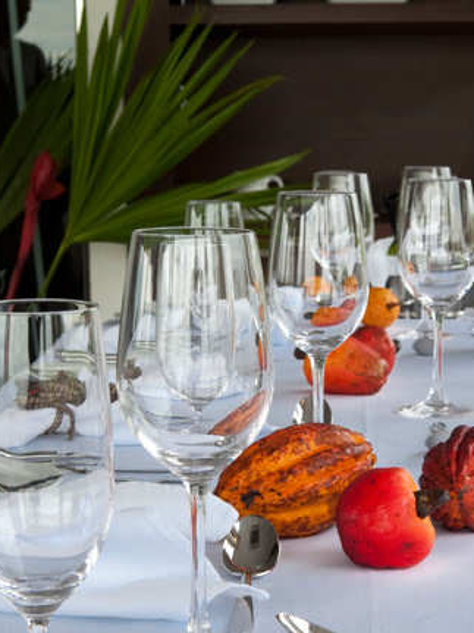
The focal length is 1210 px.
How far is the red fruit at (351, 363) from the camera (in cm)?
127.8
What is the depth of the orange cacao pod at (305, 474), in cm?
81.0
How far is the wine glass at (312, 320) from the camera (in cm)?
98.1
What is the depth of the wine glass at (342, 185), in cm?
172.8
